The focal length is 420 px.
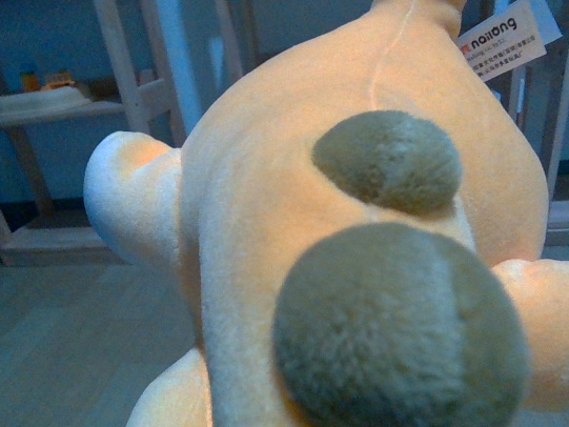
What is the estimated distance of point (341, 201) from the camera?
0.073 meters

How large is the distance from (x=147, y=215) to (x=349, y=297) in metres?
0.076

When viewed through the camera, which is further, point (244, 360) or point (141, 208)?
point (141, 208)

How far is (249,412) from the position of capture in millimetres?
75

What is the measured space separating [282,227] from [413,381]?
3.2 cm

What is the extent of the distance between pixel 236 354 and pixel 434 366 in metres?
0.036

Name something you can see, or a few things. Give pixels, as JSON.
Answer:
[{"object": "plush toy", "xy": [250, 240]}]

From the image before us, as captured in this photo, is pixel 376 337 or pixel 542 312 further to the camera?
pixel 542 312

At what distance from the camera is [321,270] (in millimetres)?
73

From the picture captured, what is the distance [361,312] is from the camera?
0.065m

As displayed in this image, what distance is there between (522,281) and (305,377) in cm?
7.2

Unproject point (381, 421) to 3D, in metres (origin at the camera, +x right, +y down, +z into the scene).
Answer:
(0.015, 0.032, 0.063)

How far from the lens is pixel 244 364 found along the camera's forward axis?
77mm

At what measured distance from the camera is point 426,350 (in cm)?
6.2

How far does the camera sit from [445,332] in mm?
63

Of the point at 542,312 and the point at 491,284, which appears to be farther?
the point at 542,312

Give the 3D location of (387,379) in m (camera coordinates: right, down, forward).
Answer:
(0.015, 0.025, 0.062)

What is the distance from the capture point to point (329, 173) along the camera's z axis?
2.85 inches
